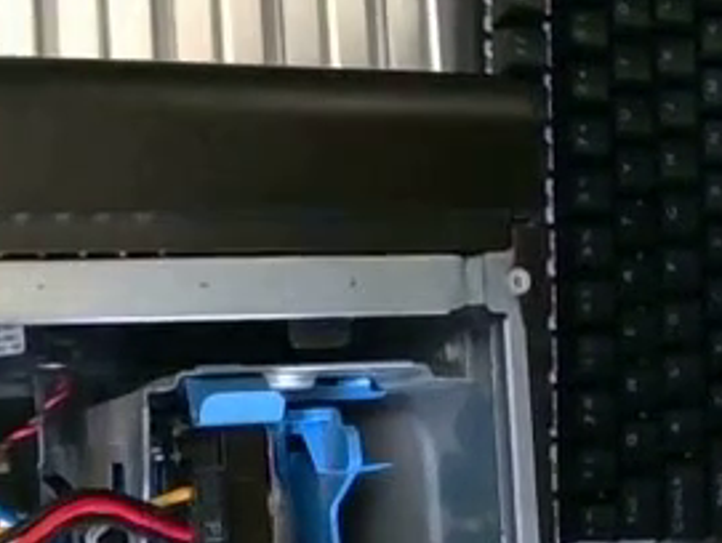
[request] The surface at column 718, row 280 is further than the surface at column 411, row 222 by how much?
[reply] 205 millimetres.
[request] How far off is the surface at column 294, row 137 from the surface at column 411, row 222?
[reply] 27 millimetres.
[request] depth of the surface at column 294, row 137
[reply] 192 millimetres.
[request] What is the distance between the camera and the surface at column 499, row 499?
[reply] 207 millimetres.
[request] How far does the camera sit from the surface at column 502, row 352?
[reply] 205 millimetres.
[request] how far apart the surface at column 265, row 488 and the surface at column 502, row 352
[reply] 52 millimetres.
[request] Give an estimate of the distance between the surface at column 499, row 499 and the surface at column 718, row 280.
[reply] 223 millimetres.
